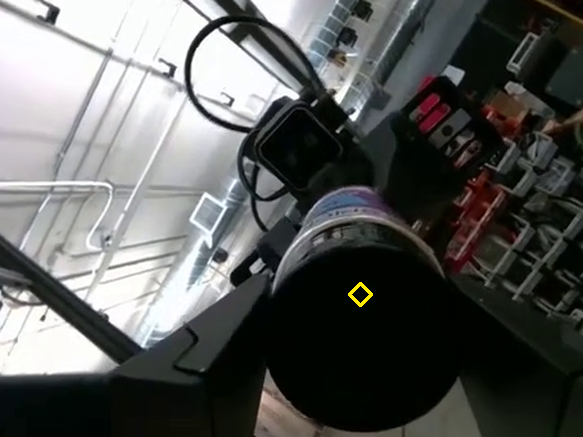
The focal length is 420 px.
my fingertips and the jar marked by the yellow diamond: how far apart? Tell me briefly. Estimated at 2.4 cm.
